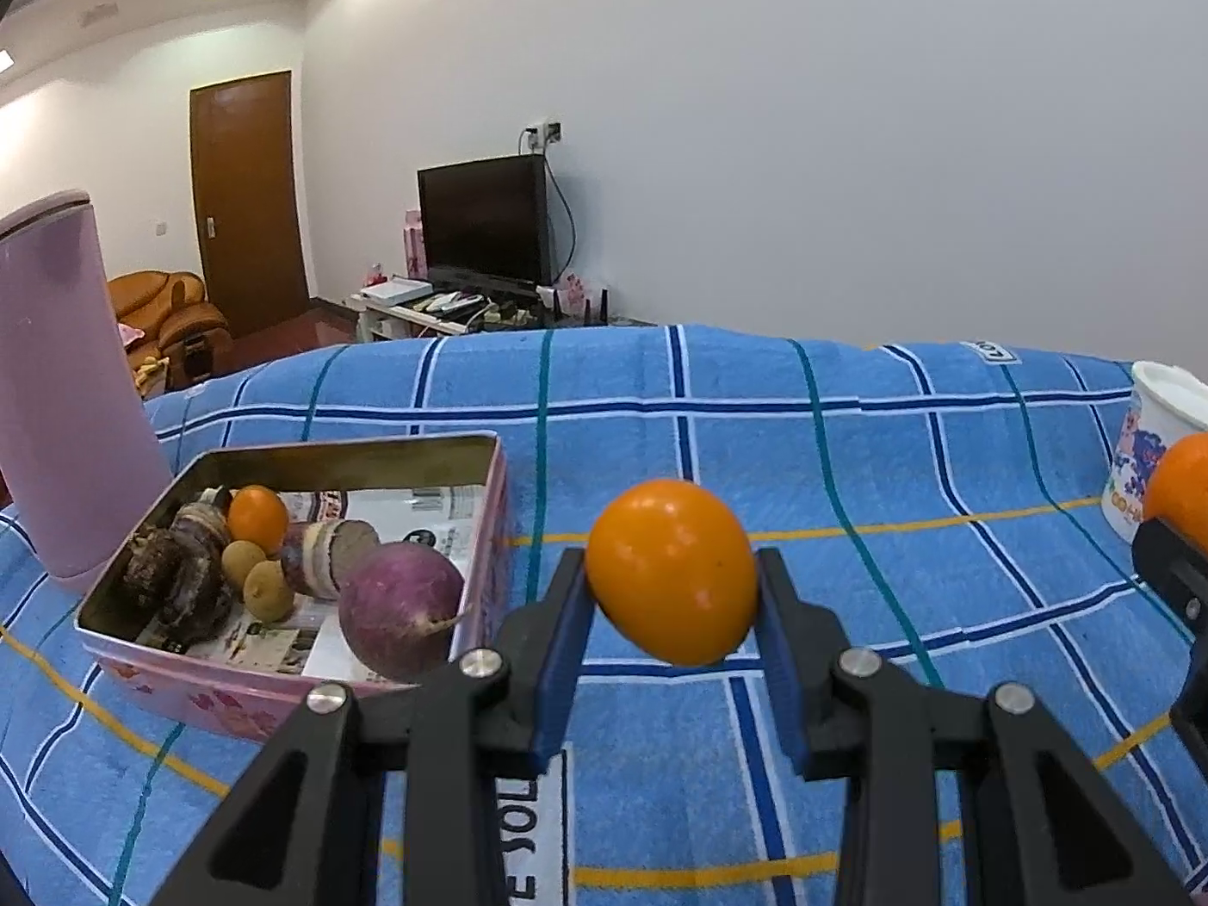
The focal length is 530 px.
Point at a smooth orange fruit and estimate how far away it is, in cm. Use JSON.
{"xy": [671, 570], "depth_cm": 9.8}
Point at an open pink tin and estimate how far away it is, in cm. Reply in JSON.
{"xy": [256, 690], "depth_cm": 11.5}
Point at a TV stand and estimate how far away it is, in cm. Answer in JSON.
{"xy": [414, 317], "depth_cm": 176.5}
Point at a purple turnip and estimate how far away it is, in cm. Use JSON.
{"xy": [396, 621], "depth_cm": 14.8}
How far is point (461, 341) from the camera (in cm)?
32.1
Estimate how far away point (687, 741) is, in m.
0.155
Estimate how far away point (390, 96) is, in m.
2.028
